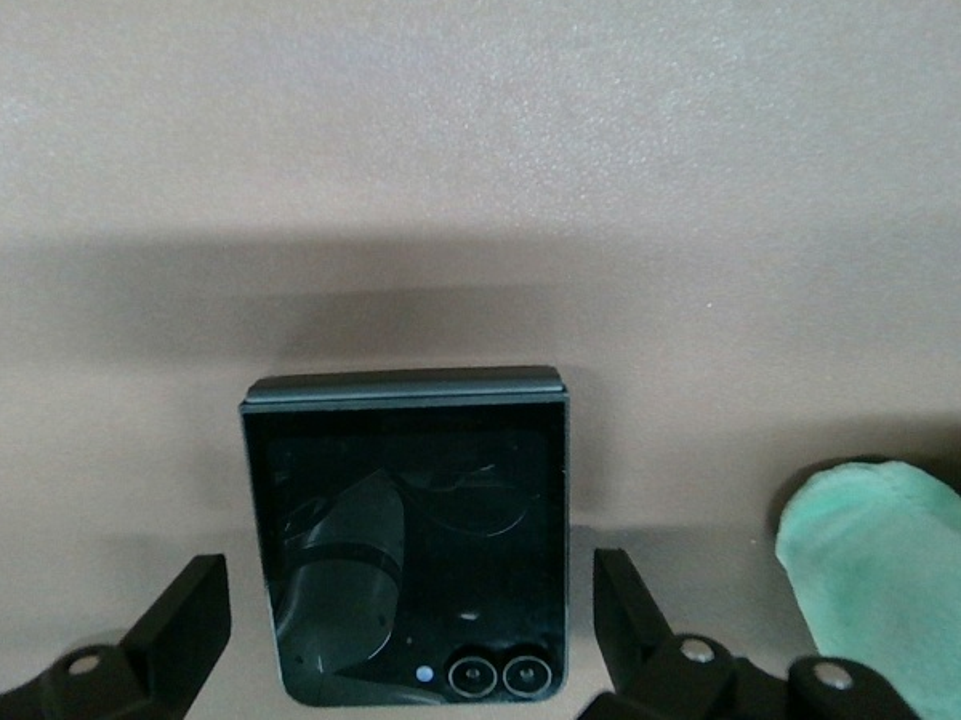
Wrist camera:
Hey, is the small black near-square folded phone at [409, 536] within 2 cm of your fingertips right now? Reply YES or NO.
NO
